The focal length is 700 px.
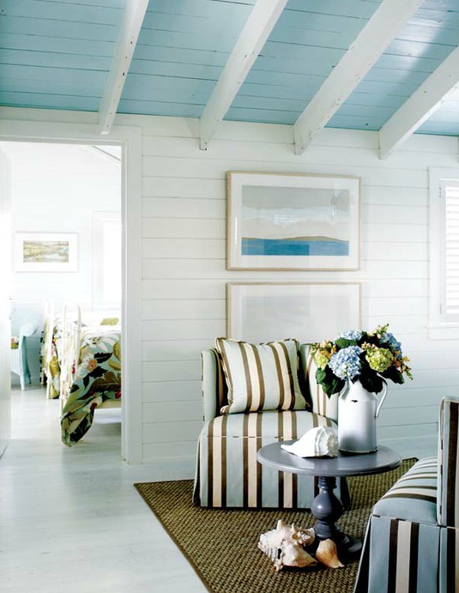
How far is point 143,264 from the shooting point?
463cm

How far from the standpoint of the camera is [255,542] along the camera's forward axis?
3.17 m

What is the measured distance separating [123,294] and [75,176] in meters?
4.05

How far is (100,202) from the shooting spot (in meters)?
8.40

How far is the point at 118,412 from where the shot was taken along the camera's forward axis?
6.53 m

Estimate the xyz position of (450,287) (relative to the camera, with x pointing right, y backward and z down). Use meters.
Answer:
(1.71, -5.37, -0.07)

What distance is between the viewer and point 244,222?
189 inches

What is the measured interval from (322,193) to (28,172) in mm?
4439

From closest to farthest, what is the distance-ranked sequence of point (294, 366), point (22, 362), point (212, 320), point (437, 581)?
1. point (437, 581)
2. point (294, 366)
3. point (212, 320)
4. point (22, 362)

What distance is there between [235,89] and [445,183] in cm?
209

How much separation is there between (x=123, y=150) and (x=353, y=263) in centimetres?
181

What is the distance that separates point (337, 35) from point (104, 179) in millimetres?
4834

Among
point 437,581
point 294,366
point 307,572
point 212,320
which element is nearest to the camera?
point 437,581

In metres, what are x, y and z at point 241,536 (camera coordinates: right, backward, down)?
(0.06, -3.25, 1.12)

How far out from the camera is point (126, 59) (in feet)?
12.3

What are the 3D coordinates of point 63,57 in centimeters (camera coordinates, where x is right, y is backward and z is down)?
(-95, -398, -137)

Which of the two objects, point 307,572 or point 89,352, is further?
point 89,352

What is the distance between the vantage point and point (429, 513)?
2.30 meters

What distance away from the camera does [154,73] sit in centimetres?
424

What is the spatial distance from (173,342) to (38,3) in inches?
87.6

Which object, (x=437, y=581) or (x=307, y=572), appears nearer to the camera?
(x=437, y=581)

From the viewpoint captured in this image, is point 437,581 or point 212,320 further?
point 212,320

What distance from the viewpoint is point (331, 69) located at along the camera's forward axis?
4352 millimetres
